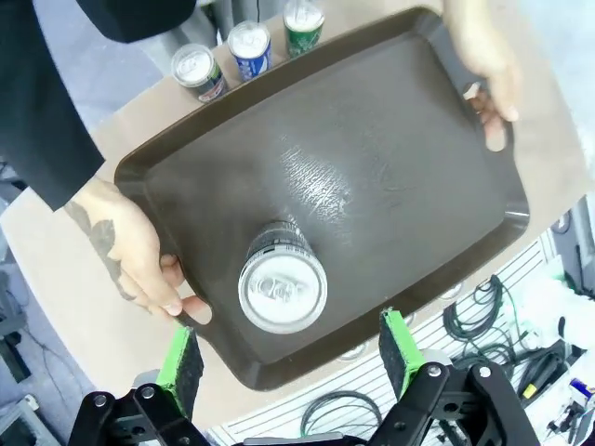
Input: Could you work out the distance between the spot at [136, 347] and the spot at [144, 246], in cm?
Output: 39.6
Input: Could you work out the distance between the spot at [80, 38] and the spot at [476, 335], in cm?
Output: 203.3
Input: Could you work out the distance between the spot at [116, 339] and the spot at [94, 344], in cm?
Output: 5.8
Input: In this picture, how far from the camera is the spot at [144, 246], in cm?
Output: 26.1
Input: Where along the depth axis is the spot at [116, 339], counting from the camera, in cm?
Output: 54.6
Input: Say the depth of the spot at [80, 38]. Use cm.
Output: 125.6
Input: Which is nearer in depth, the spot at [94, 344] or the spot at [476, 335]?
Output: spot at [94, 344]
